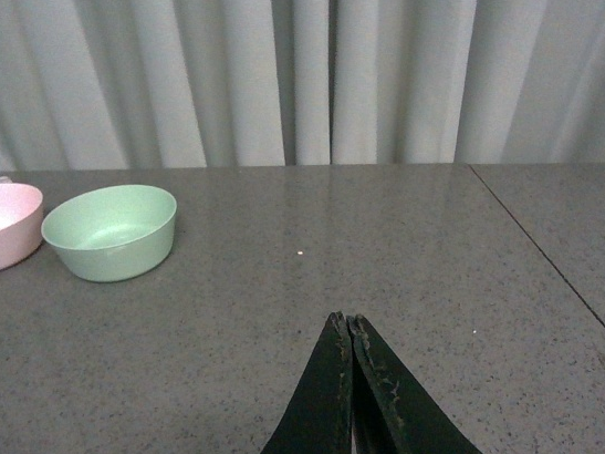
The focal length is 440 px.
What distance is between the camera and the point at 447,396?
0.942ft

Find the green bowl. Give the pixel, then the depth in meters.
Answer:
(110, 231), 0.453 meters

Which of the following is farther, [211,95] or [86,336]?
[211,95]

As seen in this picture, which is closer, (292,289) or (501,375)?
(501,375)

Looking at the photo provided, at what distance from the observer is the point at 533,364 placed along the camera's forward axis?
1.019 feet

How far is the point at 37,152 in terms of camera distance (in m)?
0.616

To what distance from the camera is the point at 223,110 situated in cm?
59.8

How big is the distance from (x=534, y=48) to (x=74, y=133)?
61.7cm

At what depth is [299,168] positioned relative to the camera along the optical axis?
606 mm

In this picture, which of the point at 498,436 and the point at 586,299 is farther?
the point at 586,299

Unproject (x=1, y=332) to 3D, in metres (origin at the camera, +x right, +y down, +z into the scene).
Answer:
(-0.233, 0.082, 0.335)

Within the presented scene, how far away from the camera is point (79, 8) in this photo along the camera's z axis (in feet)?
1.673

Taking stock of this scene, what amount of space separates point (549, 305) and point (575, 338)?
0.039m

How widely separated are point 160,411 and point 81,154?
0.449m

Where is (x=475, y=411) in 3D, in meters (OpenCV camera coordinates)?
(0.108, 0.116, 0.278)

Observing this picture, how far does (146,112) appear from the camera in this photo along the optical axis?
23.28 inches

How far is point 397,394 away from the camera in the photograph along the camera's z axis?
0.071 metres

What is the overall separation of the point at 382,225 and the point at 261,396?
24.9 centimetres
